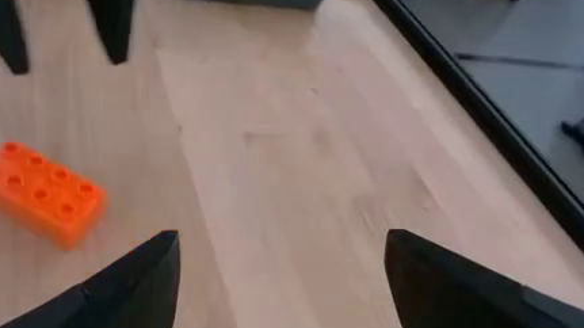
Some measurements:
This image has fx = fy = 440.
Quick one: depth of the spot at pixel <445, 6>, in inches?
approximately 114.8 in
Work out which of the spot at pixel <409, 201> and the spot at pixel <171, 167> is closer to the camera.
the spot at pixel <171, 167>
Estimate depth: the spot at pixel <316, 103>. Give it in inches.
approximately 14.8 in
